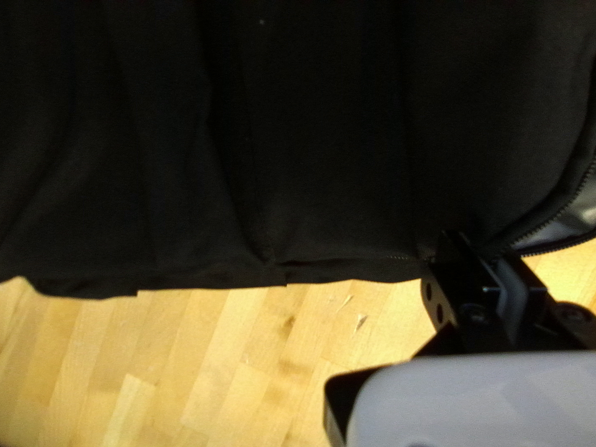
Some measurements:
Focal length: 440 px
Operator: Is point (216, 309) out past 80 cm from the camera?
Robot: nope
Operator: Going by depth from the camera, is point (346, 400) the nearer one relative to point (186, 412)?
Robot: yep
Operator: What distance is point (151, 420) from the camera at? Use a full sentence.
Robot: Point (151, 420) lies at roughly 36.2 cm from the camera.
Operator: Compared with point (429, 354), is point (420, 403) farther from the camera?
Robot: nope
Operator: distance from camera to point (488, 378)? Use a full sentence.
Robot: From the viewpoint of this photo, point (488, 378) is 7.6 cm away.
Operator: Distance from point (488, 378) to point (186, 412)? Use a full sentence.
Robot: In the real scene, point (186, 412) and point (488, 378) are separated by 33.4 cm, point to point.
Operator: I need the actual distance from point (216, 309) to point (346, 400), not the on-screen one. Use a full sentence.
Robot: distance from point (216, 309) to point (346, 400) is roughly 26.0 cm
